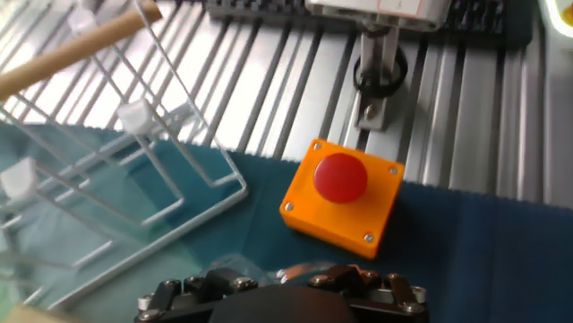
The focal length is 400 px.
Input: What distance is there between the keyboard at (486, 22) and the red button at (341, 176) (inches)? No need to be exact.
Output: 11 in
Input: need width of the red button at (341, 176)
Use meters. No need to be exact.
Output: 0.04 m
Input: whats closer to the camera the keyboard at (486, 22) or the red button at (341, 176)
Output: the red button
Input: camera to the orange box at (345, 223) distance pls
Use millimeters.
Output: 299 mm
